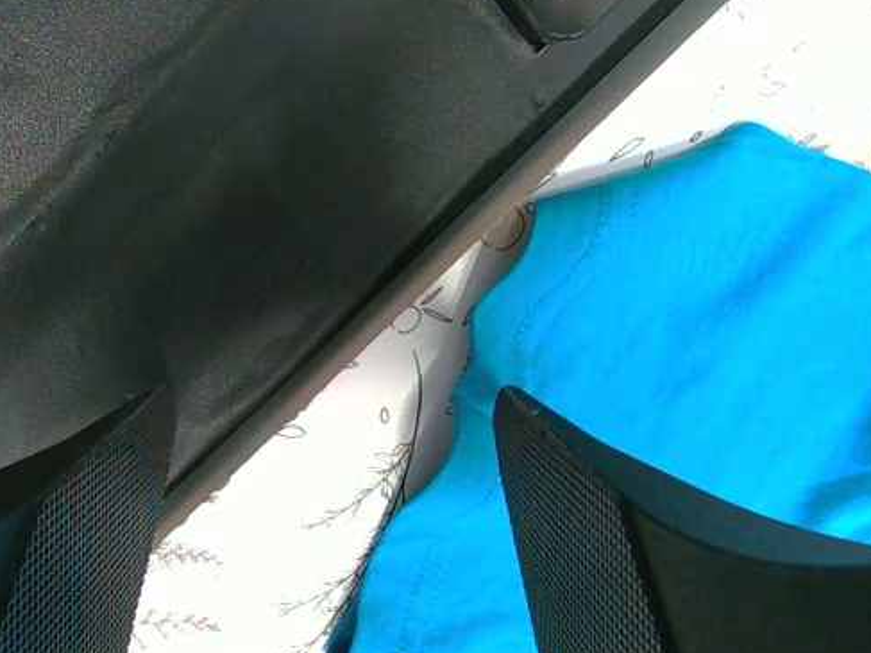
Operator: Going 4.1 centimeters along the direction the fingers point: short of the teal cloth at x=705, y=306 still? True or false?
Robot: false
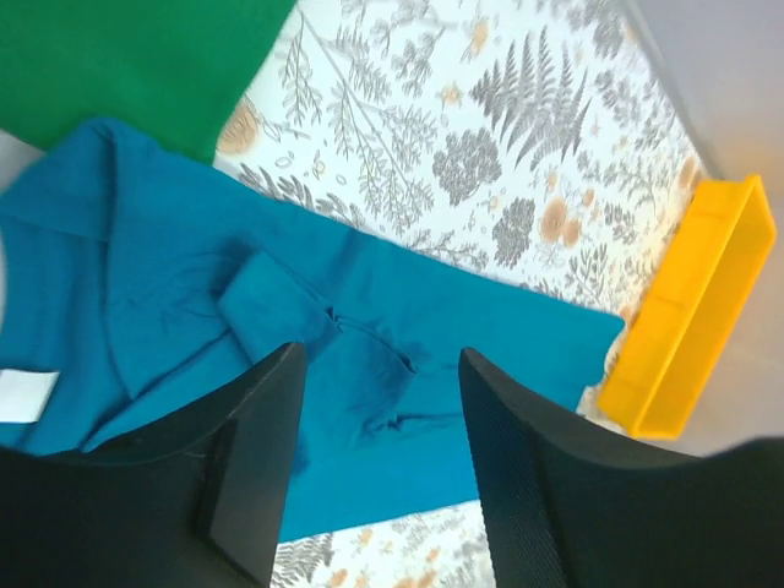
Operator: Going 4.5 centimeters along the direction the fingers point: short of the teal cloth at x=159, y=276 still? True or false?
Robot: true
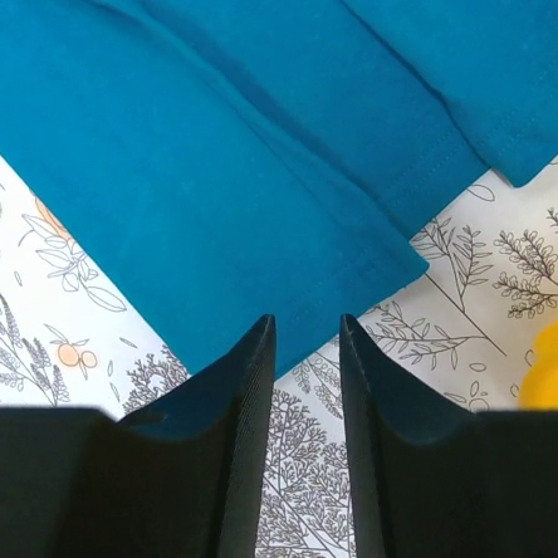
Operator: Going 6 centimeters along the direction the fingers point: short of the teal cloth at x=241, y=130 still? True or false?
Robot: true
